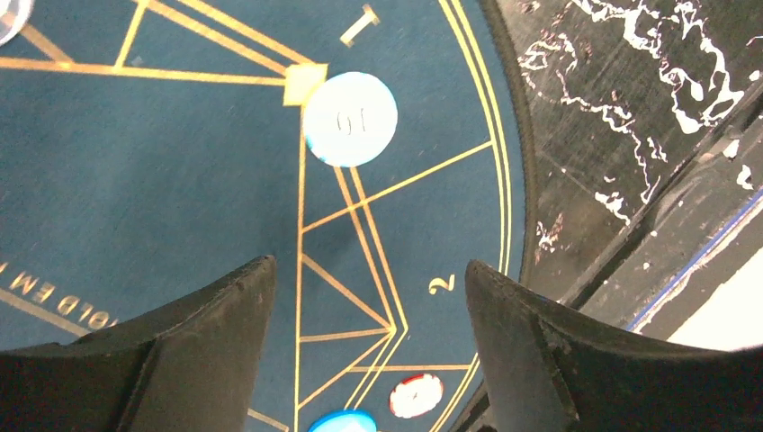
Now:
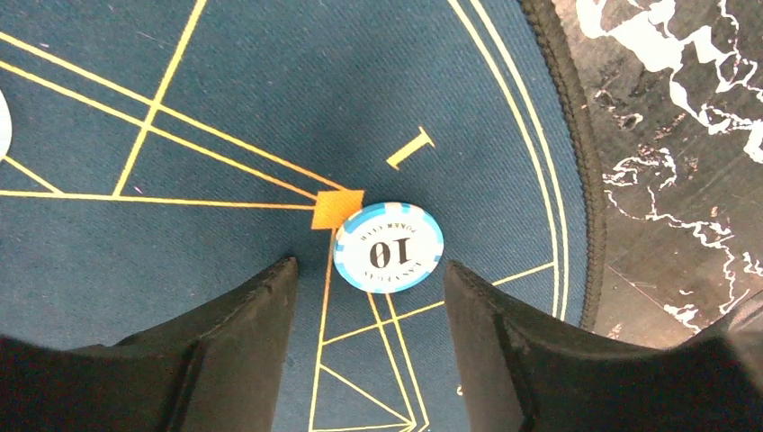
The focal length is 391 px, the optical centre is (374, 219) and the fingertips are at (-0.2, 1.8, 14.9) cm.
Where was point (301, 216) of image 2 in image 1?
[274, 92]
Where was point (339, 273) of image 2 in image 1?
[310, 150]
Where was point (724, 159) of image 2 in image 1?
[611, 45]
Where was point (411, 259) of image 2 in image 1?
[370, 128]
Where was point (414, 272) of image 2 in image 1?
[374, 145]
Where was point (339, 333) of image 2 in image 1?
[316, 218]
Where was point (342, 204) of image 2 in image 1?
[308, 79]
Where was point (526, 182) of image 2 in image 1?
[456, 59]
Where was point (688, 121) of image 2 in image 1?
[575, 9]
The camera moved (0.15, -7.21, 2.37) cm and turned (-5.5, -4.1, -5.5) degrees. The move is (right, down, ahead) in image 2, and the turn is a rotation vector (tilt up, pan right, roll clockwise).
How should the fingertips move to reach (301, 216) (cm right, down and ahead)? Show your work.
Match in image 1: (274, 92)
Lens distortion: small
Corrected for the turn = (274, 92) rotated by (5.5, 4.1, 5.5) degrees = (315, 43)
Parallax in y = 43 - 216 = -173 px
Pixels from centre = 43 - 219 = -176 px
Depth = (focal length × move down - pixels from centre × move ahead) / parallax = (391 × (-7.21) - (-176) × 2.37) / (-173) = (-2819.11 - (-417.12)) / (-173) = -2401.99 / (-173) = 13.9 cm
Right of the camera = (x - centre x) × depth / focal length = (301 - 374) × 13.9 / 391 = -2.6 cm
Down from the camera = (y - centre y) × depth / focal length = (216 - 219) × 13.9 / 391 = -0.1 cm
From the fingertips = (right, down, depth) - fingertips = (-2.6, -0.1, 13.9) - (-0.2, 1.8, 14.9) = (-2.4, -1.9, -1.0) cm
Between the fingers? no
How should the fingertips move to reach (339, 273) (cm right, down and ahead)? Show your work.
Match in image 1: (310, 150)
Lens distortion: small
Corrected for the turn = (310, 150) rotated by (5.5, 4.1, 5.5) degrees = (346, 107)
Parallax in y = 107 - 273 = -166 px
Pixels from centre = 107 - 219 = -112 px
Depth = (focal length × move down - pixels from centre × move ahead) / parallax = (391 × (-7.21) - (-112) × 2.37) / (-166) = (-2819.11 - (-265.44)) / (-166) = -2553.67 / (-166) = 15.4 cm
Right of the camera = (x - centre x) × depth / focal length = (339 - 374) × 15.4 / 391 = -1.4 cm
Down from the camera = (y - centre y) × depth / focal length = (273 - 219) × 15.4 / 391 = 2.1 cm
From the fingertips = (right, down, depth) - fingertips = (-1.4, 2.1, 15.4) - (-0.2, 1.8, 14.9) = (-1.2, 0.3, 0.5) cm
Between the fingers? yes
